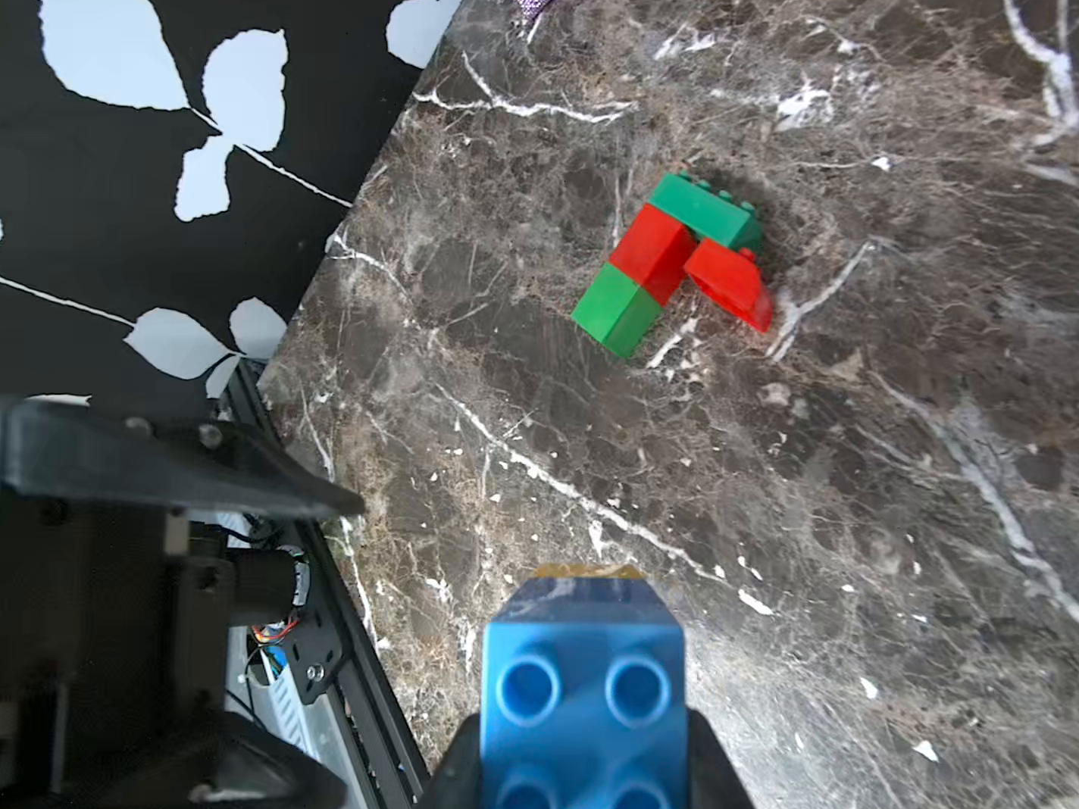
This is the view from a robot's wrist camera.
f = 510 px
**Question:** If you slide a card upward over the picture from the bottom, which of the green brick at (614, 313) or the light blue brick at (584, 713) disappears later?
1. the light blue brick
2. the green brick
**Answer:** 2.

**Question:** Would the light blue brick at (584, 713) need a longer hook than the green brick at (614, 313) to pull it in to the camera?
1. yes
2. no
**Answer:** 2.

